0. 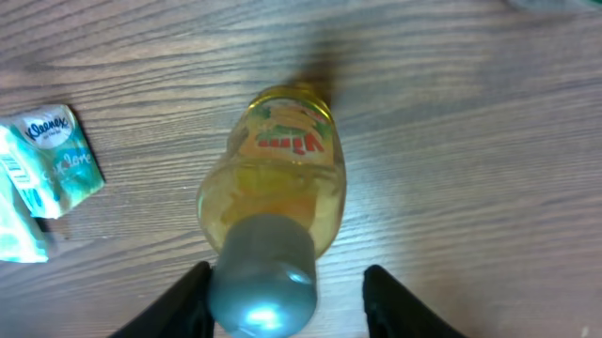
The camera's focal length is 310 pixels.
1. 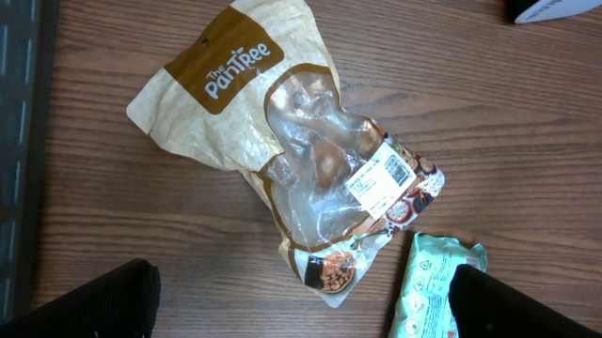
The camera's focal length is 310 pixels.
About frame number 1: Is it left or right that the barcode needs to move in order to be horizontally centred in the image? Left
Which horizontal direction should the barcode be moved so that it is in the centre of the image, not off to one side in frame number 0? Right
